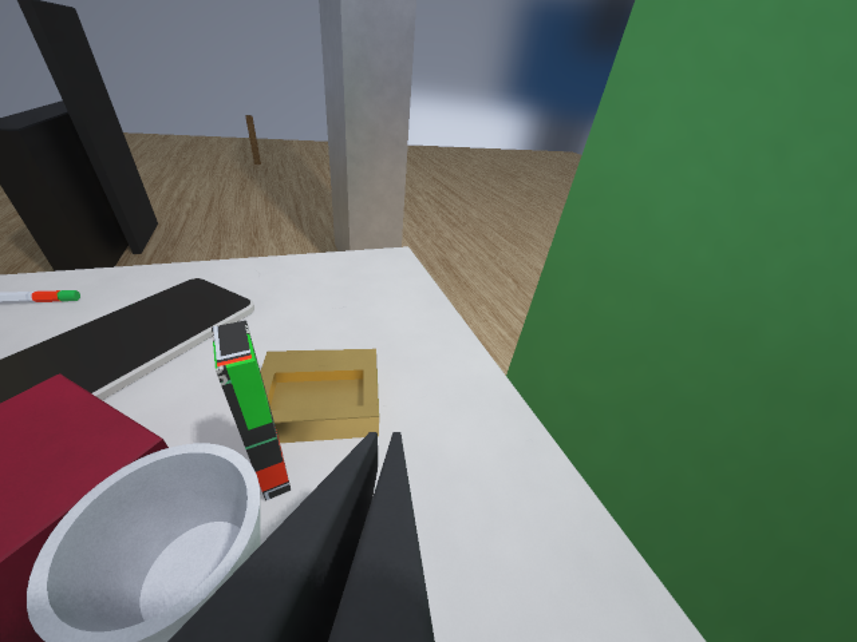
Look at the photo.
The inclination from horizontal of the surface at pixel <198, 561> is 0°.
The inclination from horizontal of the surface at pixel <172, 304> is 0°.
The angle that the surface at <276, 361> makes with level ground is 0°.
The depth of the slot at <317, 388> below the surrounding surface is 9 mm.
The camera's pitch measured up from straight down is 53°.
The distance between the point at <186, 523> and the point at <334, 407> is 80 mm.
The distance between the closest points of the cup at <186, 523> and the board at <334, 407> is 37 mm.
